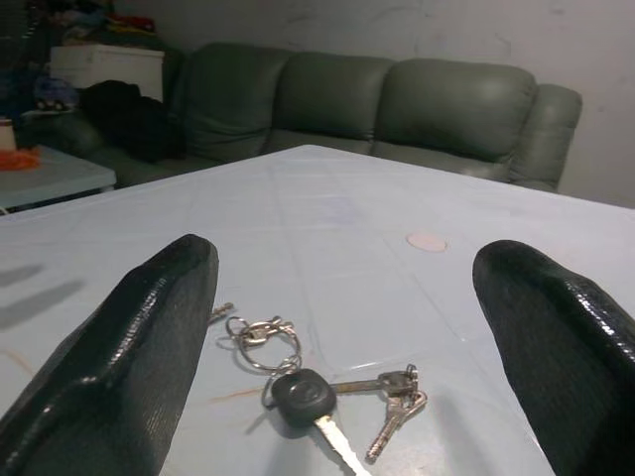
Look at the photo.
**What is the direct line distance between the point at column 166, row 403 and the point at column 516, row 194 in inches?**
32.1

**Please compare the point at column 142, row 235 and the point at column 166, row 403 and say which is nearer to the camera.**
point at column 166, row 403

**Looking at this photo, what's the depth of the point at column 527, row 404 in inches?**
3.2

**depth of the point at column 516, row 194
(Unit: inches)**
30.3

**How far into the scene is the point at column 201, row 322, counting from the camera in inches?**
3.5

